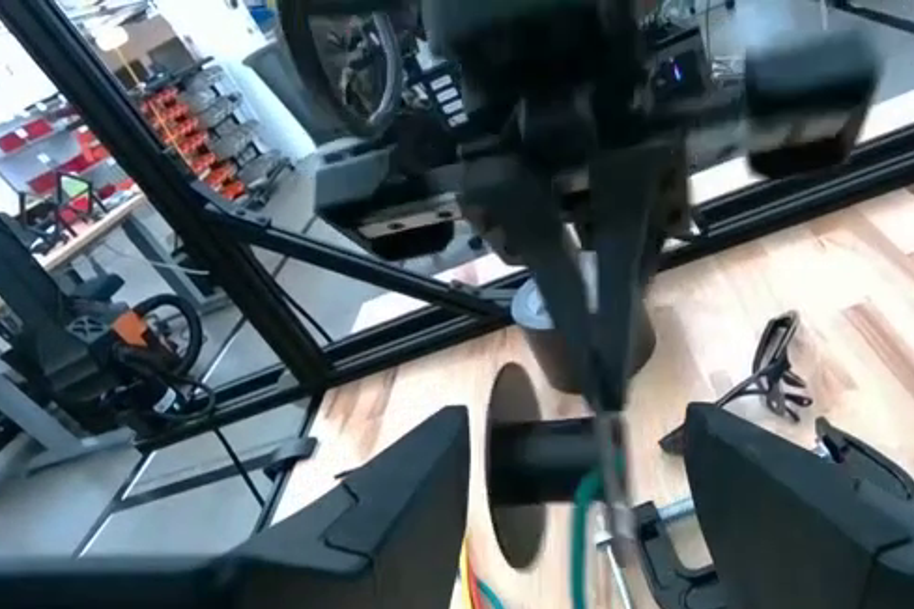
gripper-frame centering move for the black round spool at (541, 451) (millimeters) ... left: 4, then down: 38
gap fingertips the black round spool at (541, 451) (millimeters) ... 68
